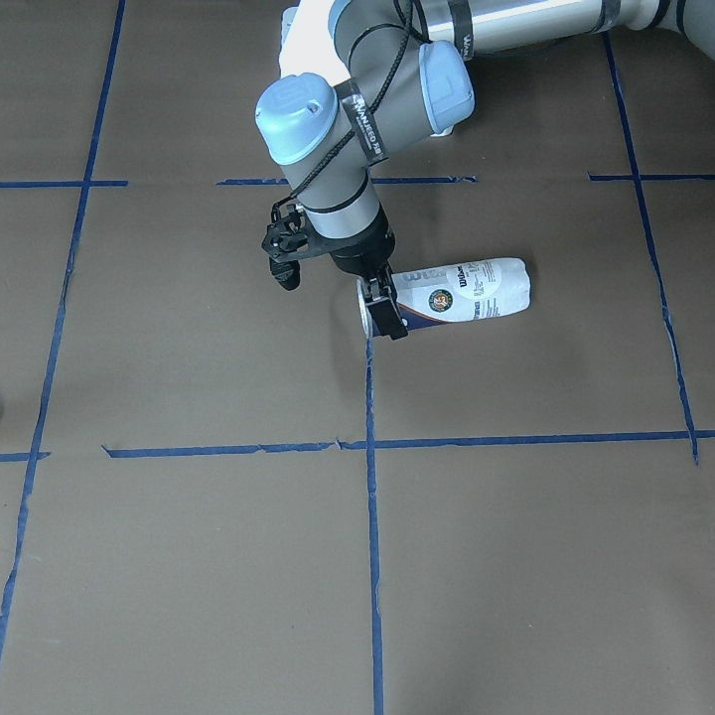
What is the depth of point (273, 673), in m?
0.72
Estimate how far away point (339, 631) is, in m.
0.75
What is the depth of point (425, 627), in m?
0.75
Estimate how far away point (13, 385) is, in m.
0.84
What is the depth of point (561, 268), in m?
0.95
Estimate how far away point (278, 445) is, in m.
0.83
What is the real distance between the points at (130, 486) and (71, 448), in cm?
8.7
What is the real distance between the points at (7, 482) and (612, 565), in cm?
70.6
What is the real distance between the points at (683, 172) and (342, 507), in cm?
70.2
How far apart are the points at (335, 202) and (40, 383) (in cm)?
46.0
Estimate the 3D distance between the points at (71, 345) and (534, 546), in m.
0.63
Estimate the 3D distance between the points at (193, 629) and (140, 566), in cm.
9.2
